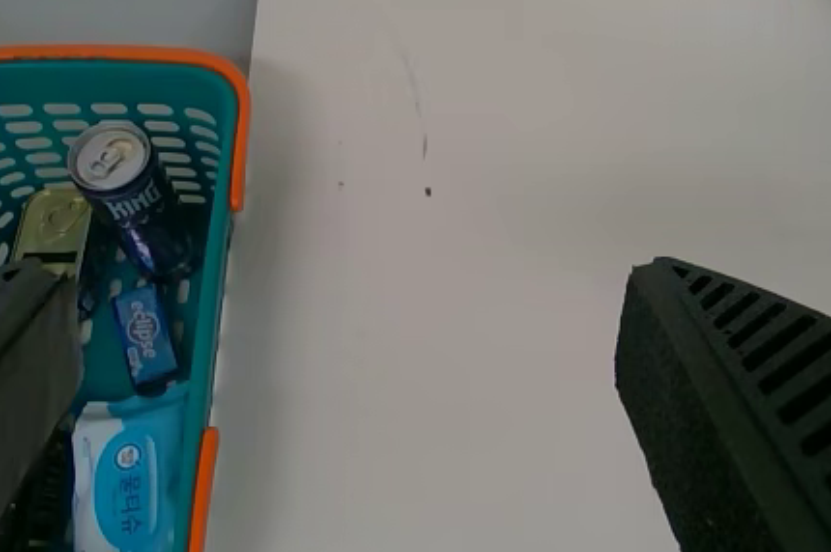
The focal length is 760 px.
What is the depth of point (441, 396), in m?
0.441
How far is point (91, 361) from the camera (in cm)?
58.6
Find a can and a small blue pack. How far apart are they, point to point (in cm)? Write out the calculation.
Can: at (118, 176), depth ≈ 49.1 cm
Small blue pack: at (126, 442), depth ≈ 50.8 cm
Difference in the image plane ≈ 18.0 cm
Depth difference = 50.8 − 49.1 = 1.7 cm
Straight-line distance = √(difference in the image plane² + depth difference²) = √(18.0² + 1.7²) = 18.1 cm
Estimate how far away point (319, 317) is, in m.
0.462
